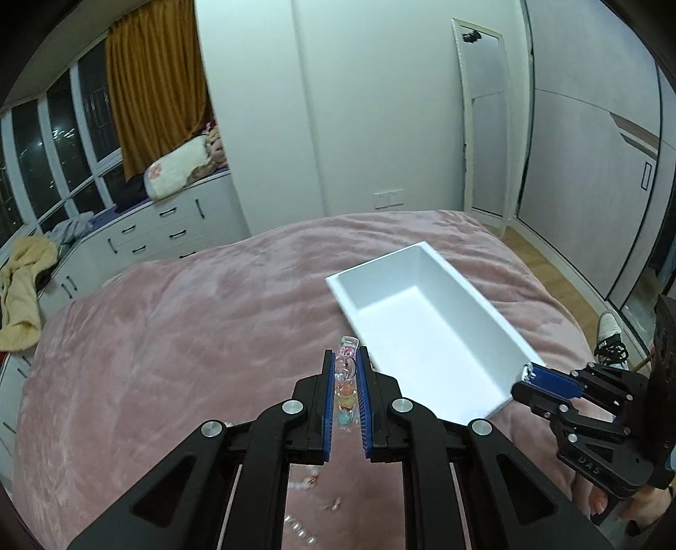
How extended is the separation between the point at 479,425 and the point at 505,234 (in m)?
1.956

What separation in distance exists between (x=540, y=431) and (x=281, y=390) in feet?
1.311

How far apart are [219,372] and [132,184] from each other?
5.732ft

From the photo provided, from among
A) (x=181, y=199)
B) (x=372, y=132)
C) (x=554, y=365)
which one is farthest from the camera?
(x=181, y=199)

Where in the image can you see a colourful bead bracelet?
(344,389)

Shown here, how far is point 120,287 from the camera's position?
53.2cm

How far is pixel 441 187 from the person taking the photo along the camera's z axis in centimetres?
135.6

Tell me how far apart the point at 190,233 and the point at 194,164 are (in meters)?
0.460

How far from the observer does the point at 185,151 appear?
1.119 metres

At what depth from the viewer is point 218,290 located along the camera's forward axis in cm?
55.9

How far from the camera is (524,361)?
0.257 metres

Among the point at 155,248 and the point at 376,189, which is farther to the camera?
the point at 155,248

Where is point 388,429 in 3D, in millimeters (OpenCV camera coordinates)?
(14, 41, 69)

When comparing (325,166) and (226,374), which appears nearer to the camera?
(226,374)

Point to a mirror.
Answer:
(485, 126)

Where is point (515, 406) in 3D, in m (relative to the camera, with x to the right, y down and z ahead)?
(0.259, 0.171, 0.293)

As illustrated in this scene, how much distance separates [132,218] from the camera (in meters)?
1.243

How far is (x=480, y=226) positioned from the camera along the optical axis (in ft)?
1.949

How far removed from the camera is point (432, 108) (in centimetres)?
102.6
